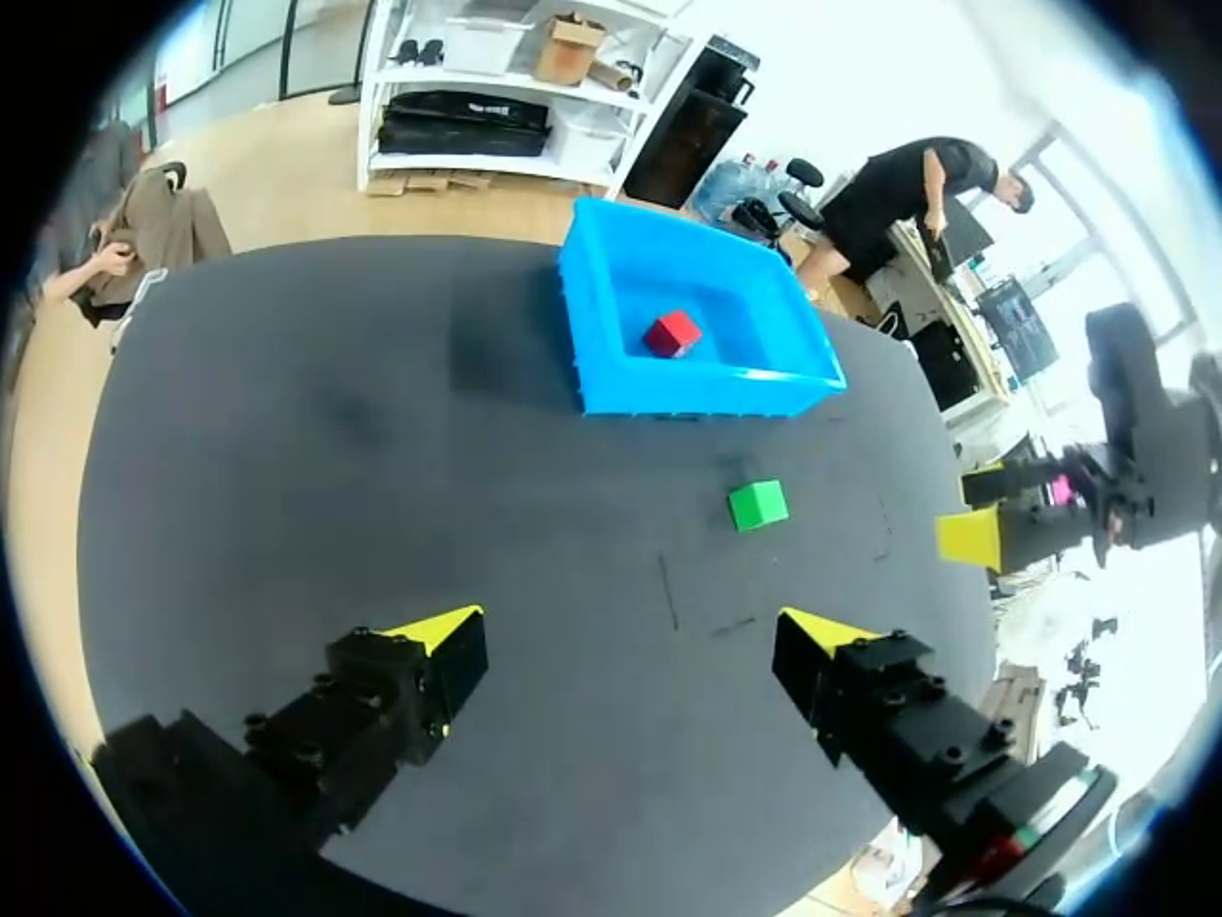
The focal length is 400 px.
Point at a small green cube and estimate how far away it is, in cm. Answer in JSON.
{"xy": [757, 505], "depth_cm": 27.6}
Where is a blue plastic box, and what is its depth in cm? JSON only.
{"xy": [634, 266], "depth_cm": 33.3}
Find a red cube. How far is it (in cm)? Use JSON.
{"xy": [673, 335], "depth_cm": 29.3}
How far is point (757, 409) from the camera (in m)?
0.329
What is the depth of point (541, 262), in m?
0.314
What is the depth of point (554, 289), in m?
0.308
